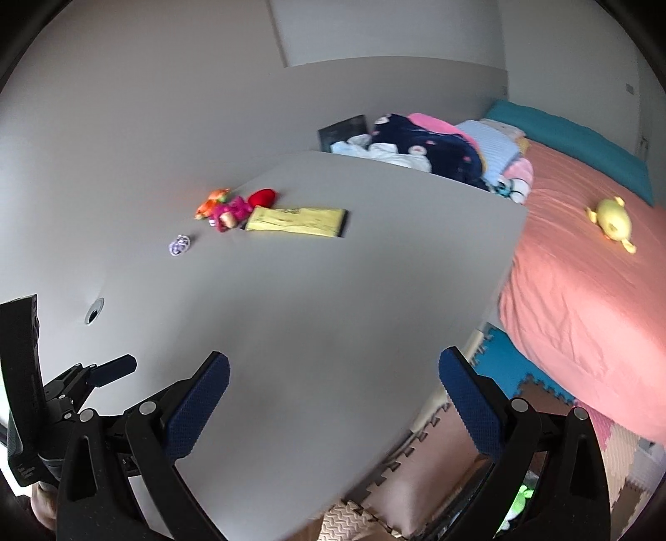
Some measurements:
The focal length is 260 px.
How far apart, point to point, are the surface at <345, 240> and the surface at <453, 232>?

~0.129 m

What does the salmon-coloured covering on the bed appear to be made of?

Woven fabric

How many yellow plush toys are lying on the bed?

There is one yellow plush toy on the bed.

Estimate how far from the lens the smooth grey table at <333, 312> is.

~0.232 m

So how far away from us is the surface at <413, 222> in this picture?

~0.298 m

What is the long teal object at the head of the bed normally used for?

Supporting the head or back

